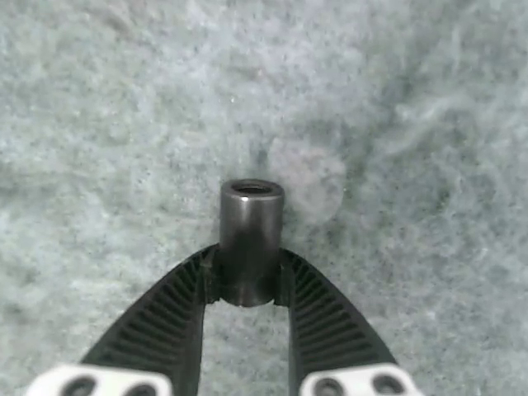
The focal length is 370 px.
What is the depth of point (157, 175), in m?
0.128
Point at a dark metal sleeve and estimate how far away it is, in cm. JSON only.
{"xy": [252, 202], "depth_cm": 10.7}
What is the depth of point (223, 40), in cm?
12.2
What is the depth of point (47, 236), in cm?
12.9
